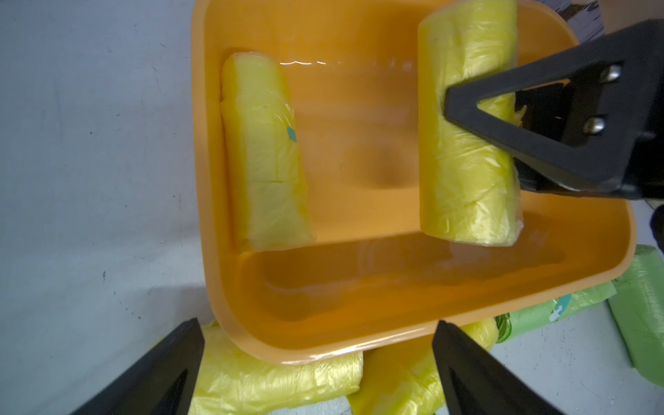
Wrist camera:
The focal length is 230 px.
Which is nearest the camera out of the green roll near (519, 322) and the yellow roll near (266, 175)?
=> the yellow roll
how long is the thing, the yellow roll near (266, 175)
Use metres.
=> I'd put the yellow roll near (266, 175) at 0.136 m.
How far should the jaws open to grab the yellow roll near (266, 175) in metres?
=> It's about 0.050 m across.
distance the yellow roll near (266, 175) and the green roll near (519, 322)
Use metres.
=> Somewhere around 0.227 m.
